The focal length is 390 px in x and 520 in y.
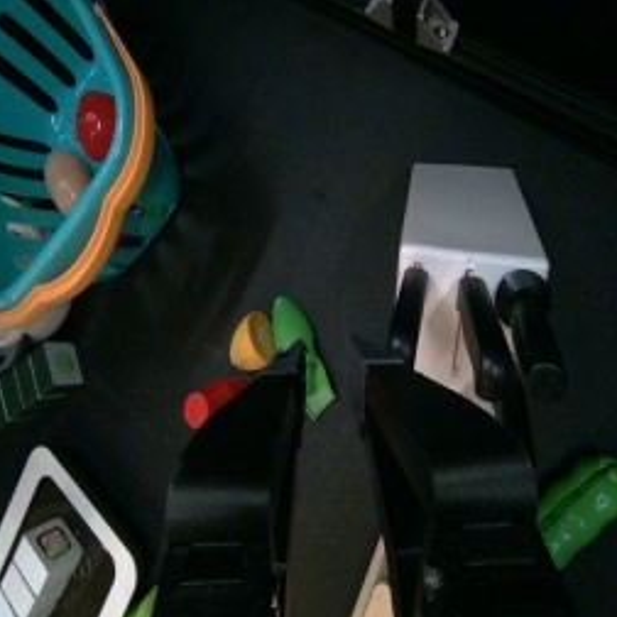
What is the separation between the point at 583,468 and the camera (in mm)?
273

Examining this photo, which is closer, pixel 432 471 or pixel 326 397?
pixel 432 471

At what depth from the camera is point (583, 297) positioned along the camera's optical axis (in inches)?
11.45

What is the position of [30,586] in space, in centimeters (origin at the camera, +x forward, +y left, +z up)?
(34.3, 25.3, -19.0)

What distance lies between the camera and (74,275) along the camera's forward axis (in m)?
0.282

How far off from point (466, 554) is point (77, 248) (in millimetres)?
302

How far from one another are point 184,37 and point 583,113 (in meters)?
0.394

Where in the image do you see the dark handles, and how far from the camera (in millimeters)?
(481, 329), 163 millimeters

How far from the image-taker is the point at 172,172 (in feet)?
1.242

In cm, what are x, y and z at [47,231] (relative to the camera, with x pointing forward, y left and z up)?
(39.1, 26.9, 6.0)

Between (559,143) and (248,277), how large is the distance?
280mm

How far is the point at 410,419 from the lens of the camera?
87mm

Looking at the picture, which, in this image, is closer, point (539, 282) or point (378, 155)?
point (539, 282)

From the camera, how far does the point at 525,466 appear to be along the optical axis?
0.237 feet

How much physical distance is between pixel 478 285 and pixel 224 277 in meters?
0.264

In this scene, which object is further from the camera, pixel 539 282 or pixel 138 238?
pixel 138 238

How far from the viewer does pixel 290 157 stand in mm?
378

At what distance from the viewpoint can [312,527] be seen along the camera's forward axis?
0.340m

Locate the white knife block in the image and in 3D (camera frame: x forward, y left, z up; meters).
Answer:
(471,231), at (0.213, -0.090, 0.032)
